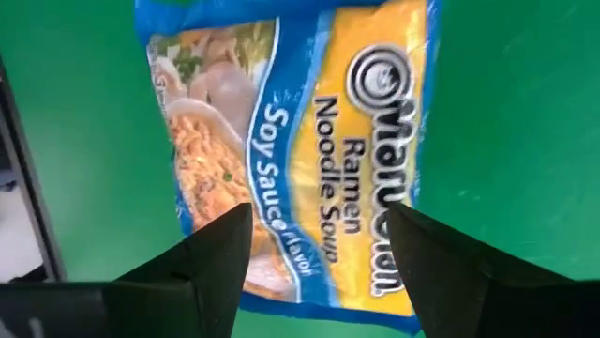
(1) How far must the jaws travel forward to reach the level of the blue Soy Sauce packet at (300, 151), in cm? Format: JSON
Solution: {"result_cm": 1.8}
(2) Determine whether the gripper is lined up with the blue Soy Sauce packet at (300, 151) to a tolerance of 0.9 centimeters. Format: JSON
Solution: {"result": false}
